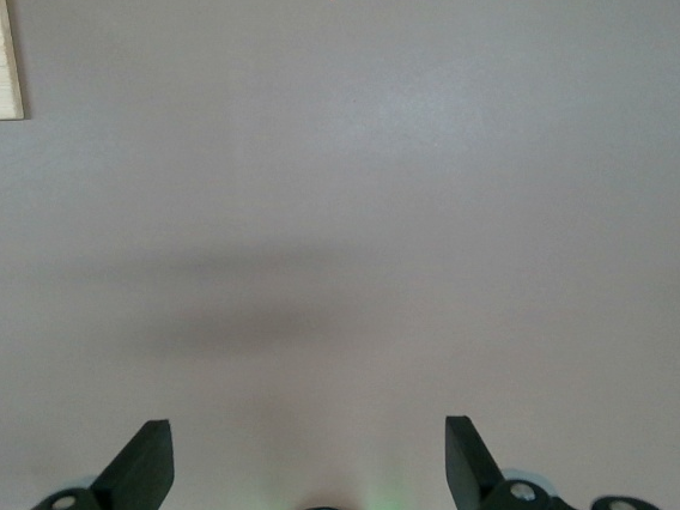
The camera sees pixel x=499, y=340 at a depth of 667 mm.
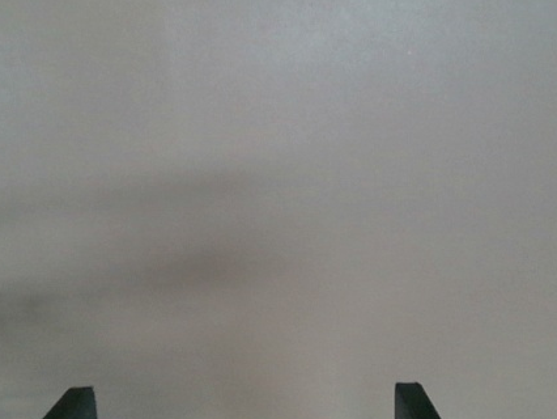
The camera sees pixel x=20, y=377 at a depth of 654 mm.
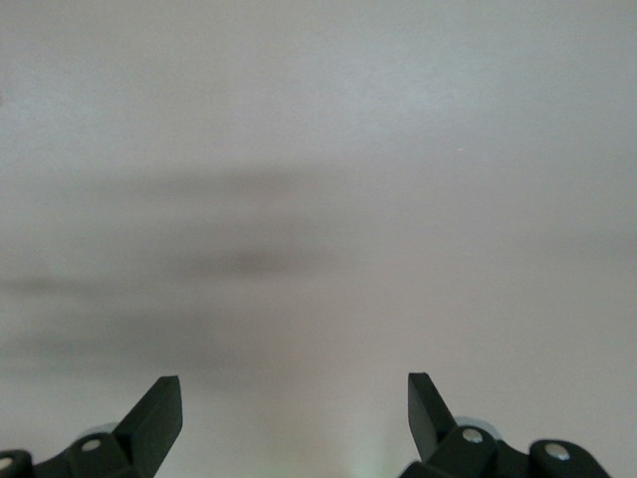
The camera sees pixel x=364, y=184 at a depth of 464 mm.
